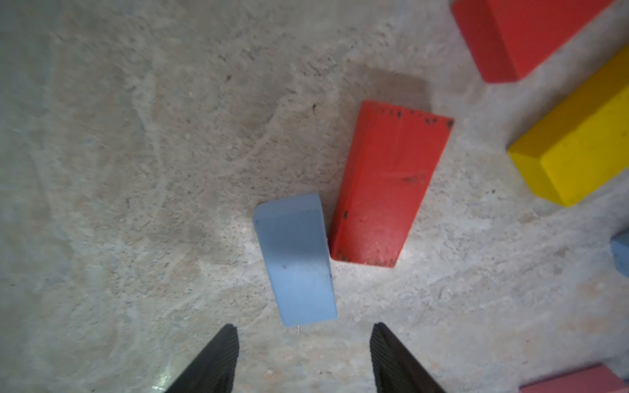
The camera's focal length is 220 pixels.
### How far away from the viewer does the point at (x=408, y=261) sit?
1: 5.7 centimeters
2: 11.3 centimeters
2

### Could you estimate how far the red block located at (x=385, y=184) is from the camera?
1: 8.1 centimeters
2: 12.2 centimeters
1

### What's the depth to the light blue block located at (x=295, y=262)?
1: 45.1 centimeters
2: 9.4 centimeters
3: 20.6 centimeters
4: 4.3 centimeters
2

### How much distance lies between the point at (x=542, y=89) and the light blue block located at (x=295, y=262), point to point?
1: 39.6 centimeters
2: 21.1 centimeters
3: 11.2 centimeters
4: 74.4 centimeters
3

